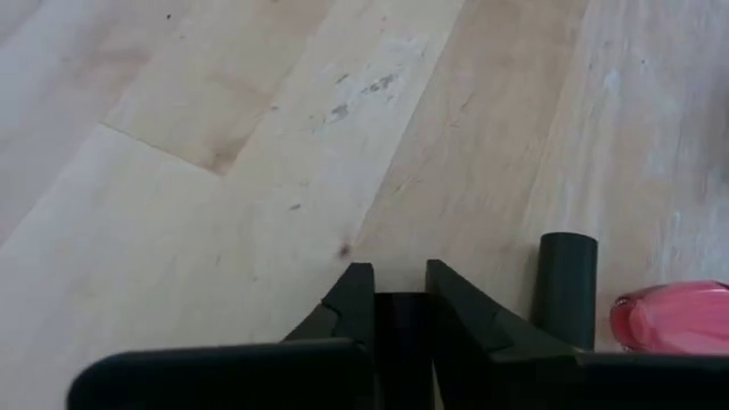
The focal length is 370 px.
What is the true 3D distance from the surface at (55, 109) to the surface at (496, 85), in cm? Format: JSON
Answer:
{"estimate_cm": 10.9}
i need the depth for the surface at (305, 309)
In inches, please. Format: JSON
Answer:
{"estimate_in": 3.3}
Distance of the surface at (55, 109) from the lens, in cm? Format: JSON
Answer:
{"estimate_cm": 8.6}
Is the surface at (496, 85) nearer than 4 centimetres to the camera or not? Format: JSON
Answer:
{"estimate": false}
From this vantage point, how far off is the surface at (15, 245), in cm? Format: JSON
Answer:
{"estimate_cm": 8.0}
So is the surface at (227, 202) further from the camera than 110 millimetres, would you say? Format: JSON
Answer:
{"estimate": false}
